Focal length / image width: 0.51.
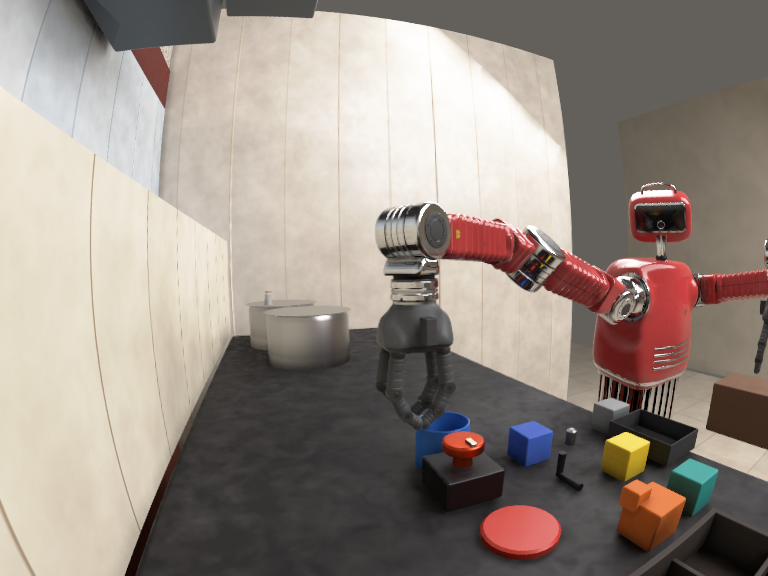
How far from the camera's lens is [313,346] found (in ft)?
3.584

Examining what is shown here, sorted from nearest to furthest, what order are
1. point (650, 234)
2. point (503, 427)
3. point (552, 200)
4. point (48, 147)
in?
point (48, 147) < point (503, 427) < point (650, 234) < point (552, 200)

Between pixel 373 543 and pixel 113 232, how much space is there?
44.8 cm

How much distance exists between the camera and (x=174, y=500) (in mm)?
412

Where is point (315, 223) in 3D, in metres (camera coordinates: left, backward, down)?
(0.374, -2.090, -0.352)

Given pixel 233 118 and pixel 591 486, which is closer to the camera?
pixel 591 486

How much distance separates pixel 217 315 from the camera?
1238 millimetres

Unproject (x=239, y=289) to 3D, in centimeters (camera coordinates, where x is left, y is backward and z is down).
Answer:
(77.1, -198.8, 0.8)

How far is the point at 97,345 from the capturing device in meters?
0.309

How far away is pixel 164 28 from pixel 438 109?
174.3 centimetres

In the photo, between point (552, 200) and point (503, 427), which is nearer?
point (503, 427)

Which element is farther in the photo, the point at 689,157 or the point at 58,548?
the point at 689,157

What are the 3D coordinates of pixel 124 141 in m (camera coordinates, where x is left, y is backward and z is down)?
(1.047, -1.257, -0.591)

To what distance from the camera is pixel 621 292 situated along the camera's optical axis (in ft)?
2.644

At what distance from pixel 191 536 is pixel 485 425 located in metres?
0.525

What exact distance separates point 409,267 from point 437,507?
29.9cm

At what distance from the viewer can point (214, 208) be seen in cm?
192.3

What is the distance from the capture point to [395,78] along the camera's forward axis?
7.136 ft

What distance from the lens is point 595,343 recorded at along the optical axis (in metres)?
1.028

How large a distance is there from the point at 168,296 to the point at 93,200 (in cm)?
33.3

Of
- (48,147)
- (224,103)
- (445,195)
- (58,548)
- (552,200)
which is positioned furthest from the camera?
(552,200)

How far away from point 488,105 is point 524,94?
363mm

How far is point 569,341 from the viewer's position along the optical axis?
2671 mm
